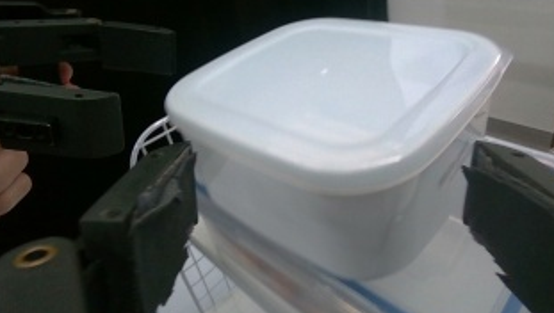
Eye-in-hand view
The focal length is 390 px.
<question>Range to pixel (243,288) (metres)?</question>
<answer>about 0.254m</answer>
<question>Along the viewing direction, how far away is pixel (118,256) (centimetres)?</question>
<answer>about 7.0cm</answer>
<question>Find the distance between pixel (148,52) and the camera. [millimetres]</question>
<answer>about 214mm</answer>
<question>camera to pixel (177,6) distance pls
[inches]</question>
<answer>about 48.1in</answer>
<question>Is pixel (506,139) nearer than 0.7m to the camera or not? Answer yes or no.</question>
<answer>no</answer>
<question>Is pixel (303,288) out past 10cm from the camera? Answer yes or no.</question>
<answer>yes</answer>
